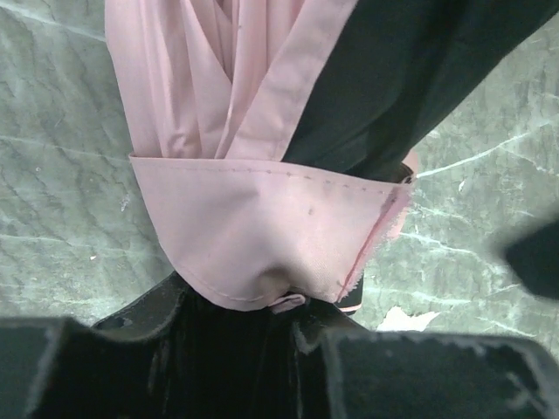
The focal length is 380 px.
Question: how far away is the point at (x=74, y=53) from the camera in this shot
Use cm. Return JSON.
Answer: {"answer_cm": 12.1}

Question: Estimate the camera's range to the point at (x=284, y=21). Use cm. Return JSON.
Answer: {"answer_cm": 6.3}

Question: From the camera, how far is the point at (x=162, y=197), in cm? Return JSON.
Answer: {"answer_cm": 8.5}

Question: Along the viewing direction, how far away is the point at (x=95, y=286), in cm? Return JSON.
Answer: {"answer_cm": 14.3}

Question: How far back from the lens is the point at (x=412, y=211), in cm? Return JSON.
Answer: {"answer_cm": 18.3}

Question: what is distance between the point at (x=141, y=249) and the point at (x=74, y=53)
Use cm. Return JSON.
Answer: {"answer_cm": 7.3}

Question: What's the range from the camera to the point at (x=323, y=286), in cm? Return JSON.
Answer: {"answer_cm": 8.6}

